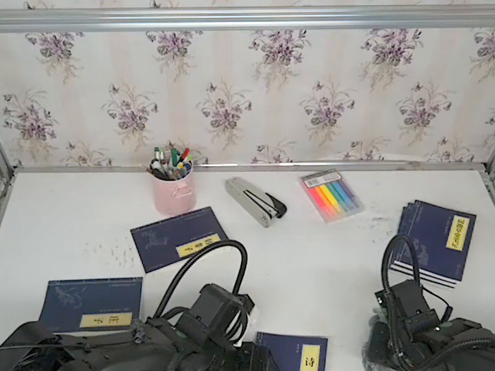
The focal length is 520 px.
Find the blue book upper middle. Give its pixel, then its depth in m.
(442, 234), 1.082 m
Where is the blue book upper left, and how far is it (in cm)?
(163, 243), 108.6 cm
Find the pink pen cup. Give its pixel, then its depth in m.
(174, 199), 1.081 m
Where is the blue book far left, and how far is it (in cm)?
(76, 306), 98.4 cm
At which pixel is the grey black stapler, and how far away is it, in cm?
(264, 212), 112.0 cm
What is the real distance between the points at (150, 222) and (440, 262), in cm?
60.8
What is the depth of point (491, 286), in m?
1.029
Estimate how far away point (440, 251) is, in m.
1.052
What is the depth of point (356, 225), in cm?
112.9
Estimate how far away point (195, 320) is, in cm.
73.1
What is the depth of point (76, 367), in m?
0.480
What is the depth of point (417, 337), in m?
0.685
